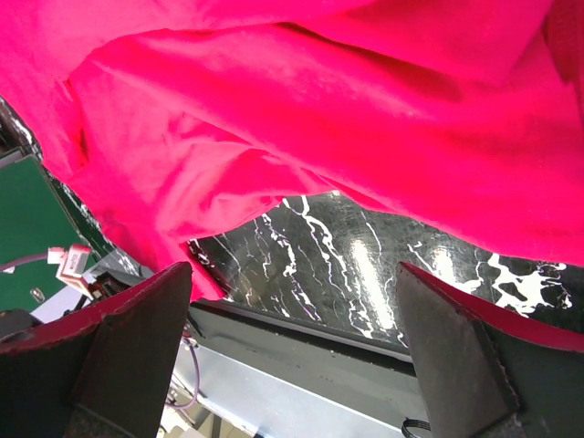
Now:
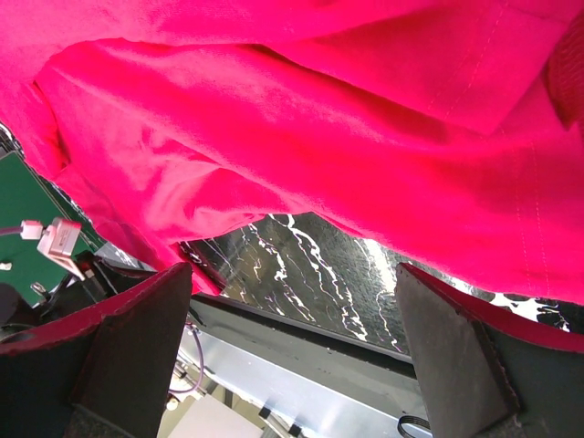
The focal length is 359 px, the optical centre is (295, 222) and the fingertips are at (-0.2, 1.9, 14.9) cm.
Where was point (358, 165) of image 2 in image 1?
[377, 138]
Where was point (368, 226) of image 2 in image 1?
[384, 193]
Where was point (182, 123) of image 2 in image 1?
[214, 105]
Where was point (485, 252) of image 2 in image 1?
[492, 213]
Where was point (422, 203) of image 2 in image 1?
[435, 169]
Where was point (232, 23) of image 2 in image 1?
[274, 2]
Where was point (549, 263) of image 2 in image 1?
[552, 220]
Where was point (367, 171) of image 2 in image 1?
[385, 142]
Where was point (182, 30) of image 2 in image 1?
[228, 13]
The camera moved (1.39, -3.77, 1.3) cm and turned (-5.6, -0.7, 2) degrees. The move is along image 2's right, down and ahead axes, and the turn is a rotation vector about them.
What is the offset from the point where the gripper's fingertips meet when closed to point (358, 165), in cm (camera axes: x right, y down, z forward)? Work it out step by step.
Match in image 1: (377, 138)
Lens distortion: small
With the camera's turn undone = (377, 138) rotated by (5.6, 0.7, -2) degrees = (380, 97)
Parallax in y = 97 - 165 = -68 px
Pixels from centre = 97 - 222 = -125 px
Depth = (focal length · move down - pixels from centre · move ahead) / parallax = (359 · (-3.77) - (-125) · 1.3) / (-68) = (-1353.43 - (-162.5)) / (-68) = -1190.93 / (-68) = 17.5 cm
Right of the camera = (x - centre x) · depth / focal length = (358 - 295) · 17.5 / 359 = 3.1 cm
Down from the camera = (y - centre y) · depth / focal length = (165 - 222) · 17.5 / 359 = -2.8 cm
From the fingertips = (right, down, depth) - fingertips = (3.1, -2.8, 17.5) - (-0.2, 1.9, 14.9) = (3.3, -4.7, 2.6) cm
If I closed now, would that point be between the fingertips? no
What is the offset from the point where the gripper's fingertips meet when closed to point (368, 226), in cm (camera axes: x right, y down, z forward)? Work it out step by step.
Match in image 1: (384, 193)
Lens distortion: small
With the camera's turn undone = (384, 193) rotated by (5.6, 0.7, -2) degrees = (388, 154)
Parallax in y = 154 - 226 = -72 px
Pixels from centre = 154 - 222 = -68 px
Depth = (focal length · move down - pixels from centre · move ahead) / parallax = (359 · (-3.77) - (-68) · 1.3) / (-72) = (-1353.43 - (-88.4)) / (-72) = -1265.03 / (-72) = 17.6 cm
Right of the camera = (x - centre x) · depth / focal length = (368 - 295) · 17.6 / 359 = 3.6 cm
Down from the camera = (y - centre y) · depth / focal length = (226 - 222) · 17.6 / 359 = 0.2 cm
From the fingertips = (right, down, depth) - fingertips = (3.6, 0.2, 17.6) - (-0.2, 1.9, 14.9) = (3.8, -1.7, 2.7) cm
If I closed now, would that point be between the fingertips? no
